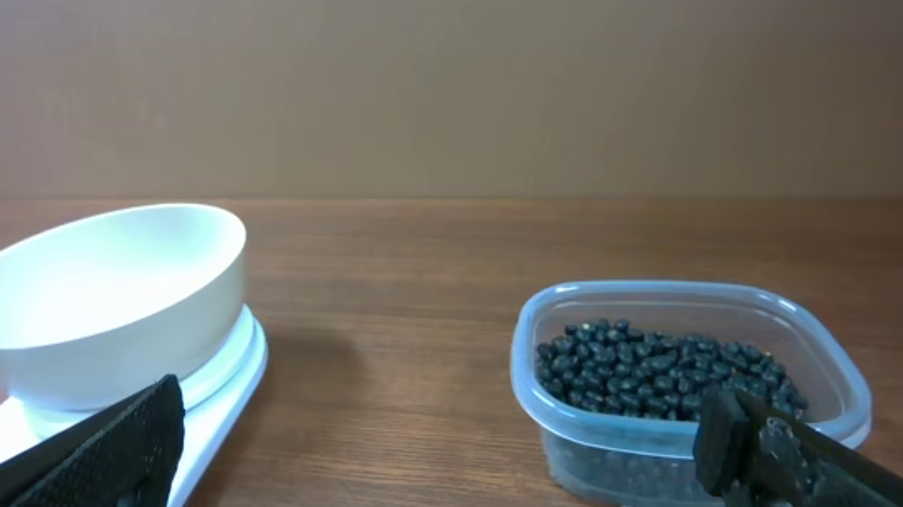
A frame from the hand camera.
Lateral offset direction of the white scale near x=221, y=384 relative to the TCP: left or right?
left
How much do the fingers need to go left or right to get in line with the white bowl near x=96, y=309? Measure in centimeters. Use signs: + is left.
25.4
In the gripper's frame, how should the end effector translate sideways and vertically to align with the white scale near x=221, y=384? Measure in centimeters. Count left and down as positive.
[14.2, 16.6]
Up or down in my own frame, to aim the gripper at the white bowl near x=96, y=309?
down
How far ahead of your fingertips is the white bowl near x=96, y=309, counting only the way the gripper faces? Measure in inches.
9.9
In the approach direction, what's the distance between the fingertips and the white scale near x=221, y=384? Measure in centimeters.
18.9
